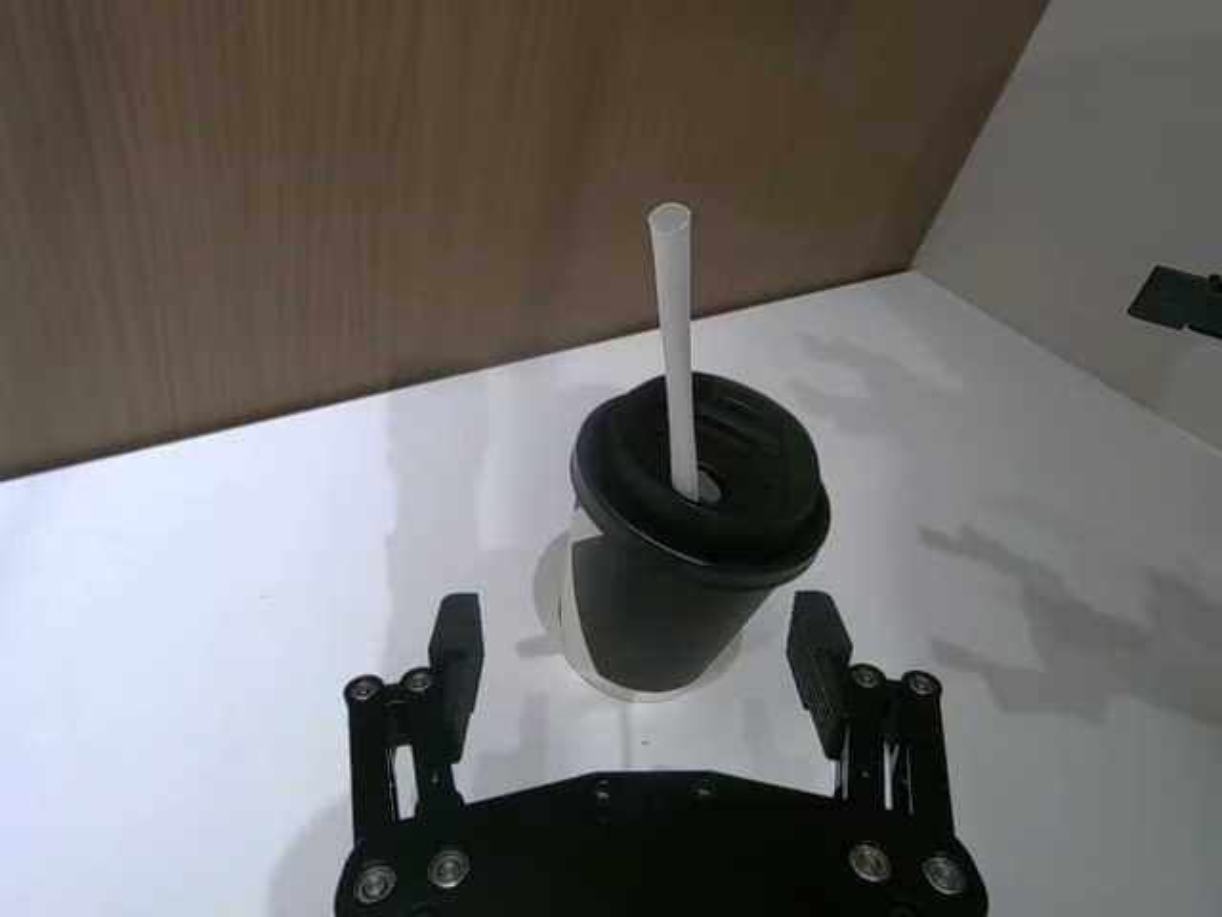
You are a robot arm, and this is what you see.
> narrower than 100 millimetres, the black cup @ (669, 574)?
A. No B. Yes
B. Yes
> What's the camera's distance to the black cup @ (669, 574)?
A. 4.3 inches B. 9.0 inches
B. 9.0 inches
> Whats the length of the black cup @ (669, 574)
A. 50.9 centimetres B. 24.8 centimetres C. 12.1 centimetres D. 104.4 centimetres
C. 12.1 centimetres
